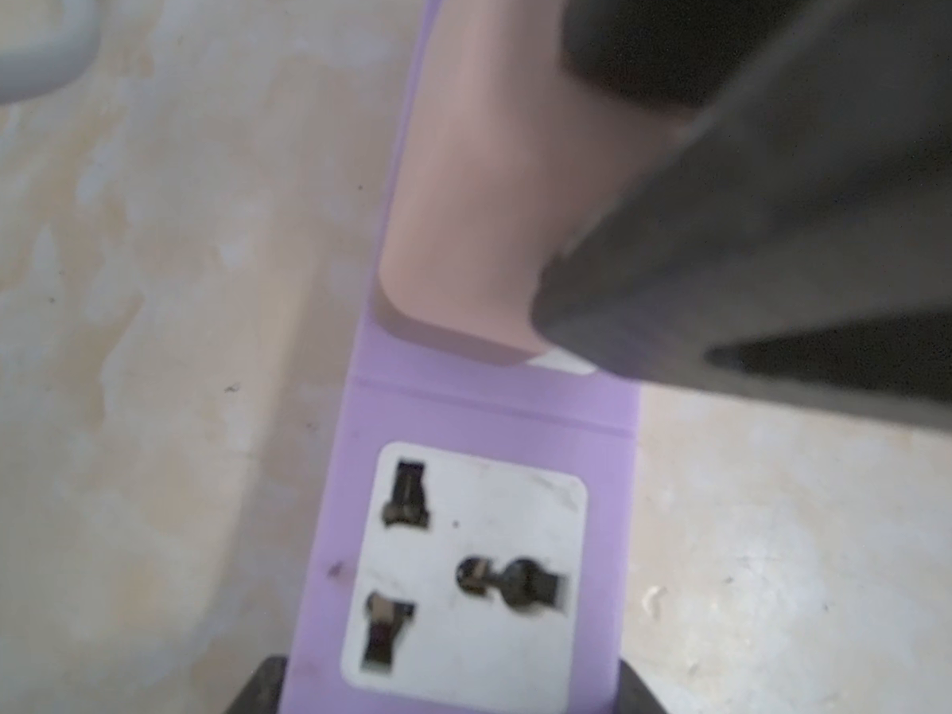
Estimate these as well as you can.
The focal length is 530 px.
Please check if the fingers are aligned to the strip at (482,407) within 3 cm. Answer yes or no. No.
